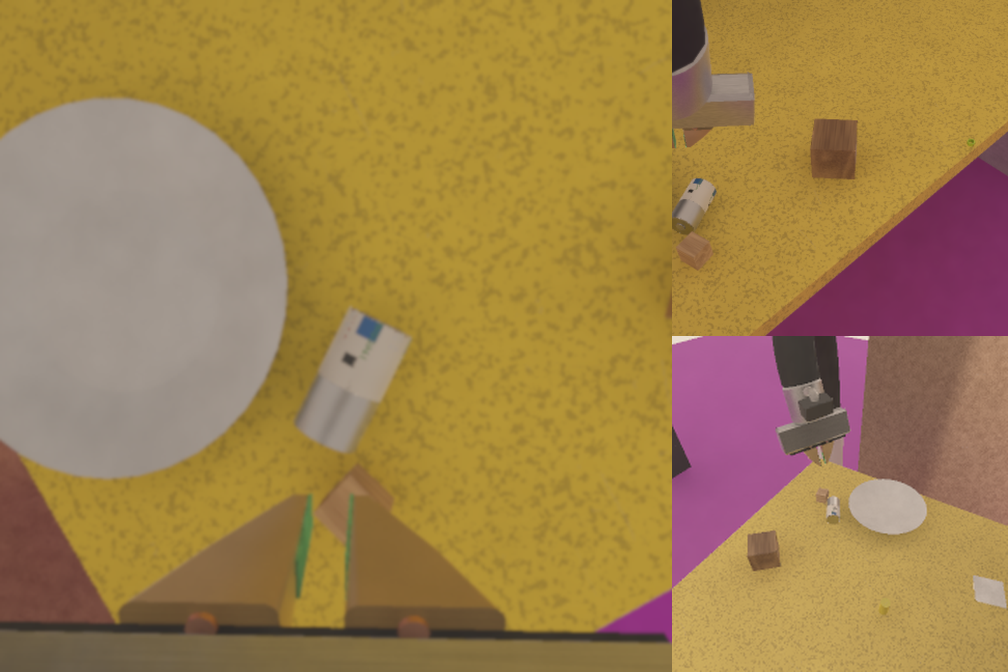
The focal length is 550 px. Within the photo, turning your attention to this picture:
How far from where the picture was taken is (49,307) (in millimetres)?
303

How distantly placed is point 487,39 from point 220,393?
0.218 m

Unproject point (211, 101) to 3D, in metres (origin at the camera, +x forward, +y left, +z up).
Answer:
(0.291, 0.065, 0.123)

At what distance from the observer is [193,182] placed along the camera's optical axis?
0.923 feet

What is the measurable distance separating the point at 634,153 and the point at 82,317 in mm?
291

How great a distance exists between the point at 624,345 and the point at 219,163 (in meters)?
0.214

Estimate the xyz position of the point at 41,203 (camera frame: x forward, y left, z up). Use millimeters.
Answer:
(299, 155, 70)

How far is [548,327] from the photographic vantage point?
260mm

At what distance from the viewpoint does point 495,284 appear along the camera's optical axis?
0.868 ft

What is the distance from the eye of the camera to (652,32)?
0.252 metres

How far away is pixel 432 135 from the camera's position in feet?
0.886

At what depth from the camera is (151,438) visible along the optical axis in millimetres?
280

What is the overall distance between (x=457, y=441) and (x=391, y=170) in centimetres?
14.0

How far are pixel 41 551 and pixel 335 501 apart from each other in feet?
2.007

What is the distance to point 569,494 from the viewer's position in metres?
0.258

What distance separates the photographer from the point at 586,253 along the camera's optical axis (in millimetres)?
257

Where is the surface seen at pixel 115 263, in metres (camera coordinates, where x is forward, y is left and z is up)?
(0.296, 0.116, 0.038)

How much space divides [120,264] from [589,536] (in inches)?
10.76
